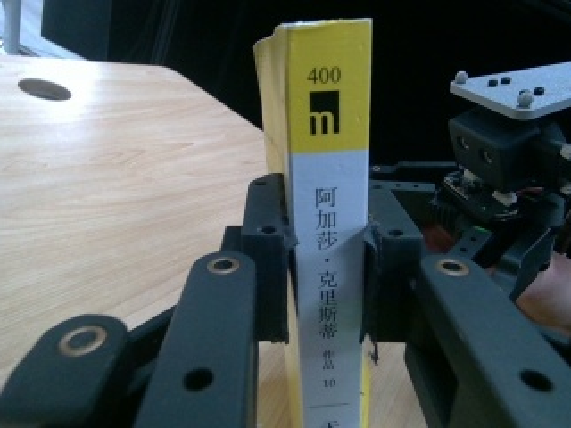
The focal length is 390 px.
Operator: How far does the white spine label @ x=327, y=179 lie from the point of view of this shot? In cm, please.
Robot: 8.3 cm
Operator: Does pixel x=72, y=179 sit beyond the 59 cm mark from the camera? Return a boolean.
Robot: false
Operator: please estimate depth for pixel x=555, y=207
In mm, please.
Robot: 192 mm
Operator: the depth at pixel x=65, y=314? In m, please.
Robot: 0.223 m
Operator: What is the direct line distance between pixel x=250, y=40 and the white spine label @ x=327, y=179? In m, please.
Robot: 1.518 m
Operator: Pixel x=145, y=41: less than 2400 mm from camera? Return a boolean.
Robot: true
